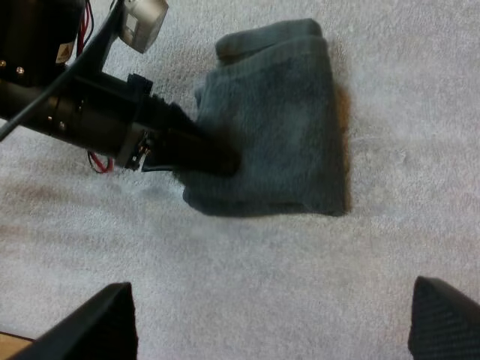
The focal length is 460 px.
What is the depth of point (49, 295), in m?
0.414
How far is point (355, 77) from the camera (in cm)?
34.5
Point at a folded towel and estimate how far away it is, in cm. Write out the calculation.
Location: (285, 113)
Endpoints: (262, 27), (262, 214)
Apparent size = 214 - 27 = 187 px
Real size ≈ 15.0 cm
Distance from the camera = focal length * real size / apparent size = 460 * 15.0 / 187 = 36.9 cm
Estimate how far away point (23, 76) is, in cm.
26.2
